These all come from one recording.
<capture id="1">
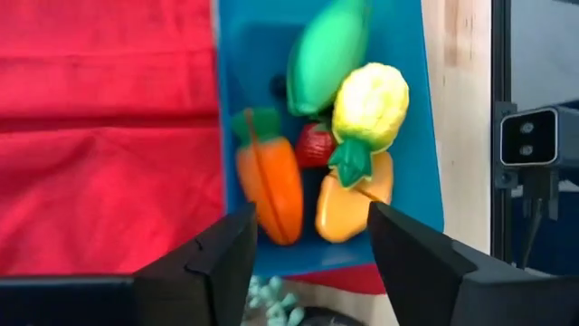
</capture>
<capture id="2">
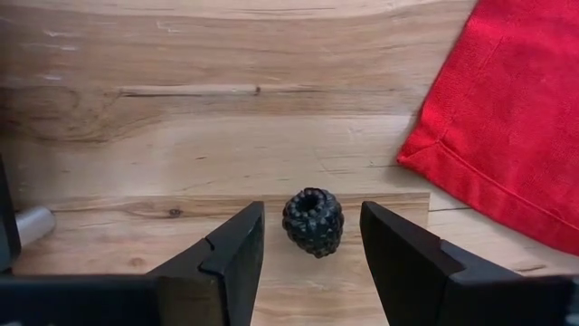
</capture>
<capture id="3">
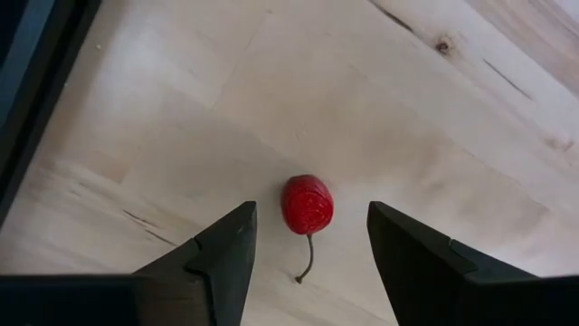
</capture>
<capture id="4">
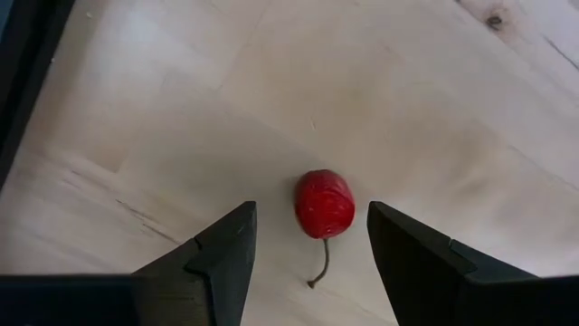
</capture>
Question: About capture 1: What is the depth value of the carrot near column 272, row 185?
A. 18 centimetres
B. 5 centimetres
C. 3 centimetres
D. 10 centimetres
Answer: A

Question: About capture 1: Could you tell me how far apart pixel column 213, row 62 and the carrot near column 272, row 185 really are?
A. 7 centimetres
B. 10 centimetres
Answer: B

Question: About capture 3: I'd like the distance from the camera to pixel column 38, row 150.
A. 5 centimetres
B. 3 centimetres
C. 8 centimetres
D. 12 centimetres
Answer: D

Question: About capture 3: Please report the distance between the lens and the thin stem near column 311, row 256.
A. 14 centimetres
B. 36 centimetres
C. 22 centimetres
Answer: A

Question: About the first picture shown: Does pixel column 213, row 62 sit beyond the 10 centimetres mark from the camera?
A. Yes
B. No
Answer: A

